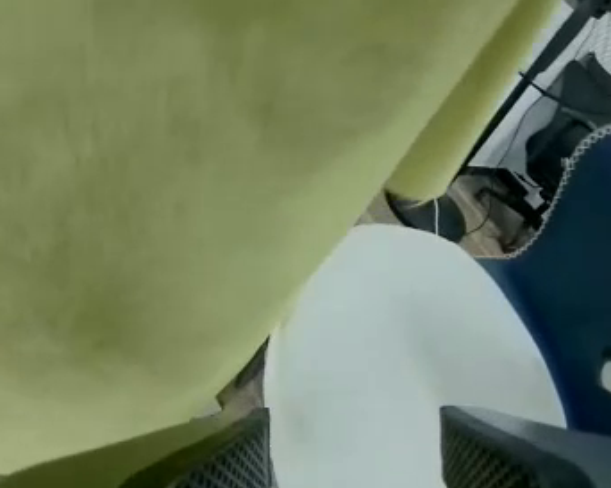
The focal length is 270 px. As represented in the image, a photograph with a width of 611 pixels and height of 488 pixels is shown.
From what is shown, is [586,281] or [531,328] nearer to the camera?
[586,281]

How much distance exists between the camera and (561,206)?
0.269 m

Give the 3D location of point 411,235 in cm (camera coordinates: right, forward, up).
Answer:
(10.8, 26.3, 1.1)

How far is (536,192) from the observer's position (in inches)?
49.92

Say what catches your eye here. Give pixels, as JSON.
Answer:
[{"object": "cushion", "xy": [379, 420]}]

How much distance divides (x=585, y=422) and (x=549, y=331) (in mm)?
147

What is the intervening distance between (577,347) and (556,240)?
15.6 cm

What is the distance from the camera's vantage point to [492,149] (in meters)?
1.469

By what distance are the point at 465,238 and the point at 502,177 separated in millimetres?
801

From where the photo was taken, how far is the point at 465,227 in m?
1.222

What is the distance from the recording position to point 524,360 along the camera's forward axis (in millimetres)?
220

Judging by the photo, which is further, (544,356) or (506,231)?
(506,231)

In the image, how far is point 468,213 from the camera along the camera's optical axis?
1370 millimetres

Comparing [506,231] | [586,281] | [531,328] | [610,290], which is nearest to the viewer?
[610,290]

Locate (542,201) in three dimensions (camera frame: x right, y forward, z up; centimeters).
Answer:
(137.6, 122.1, 29.7)

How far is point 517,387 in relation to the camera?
0.202 metres

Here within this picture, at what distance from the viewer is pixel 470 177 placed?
5.311 ft

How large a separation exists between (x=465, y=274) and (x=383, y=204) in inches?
34.52
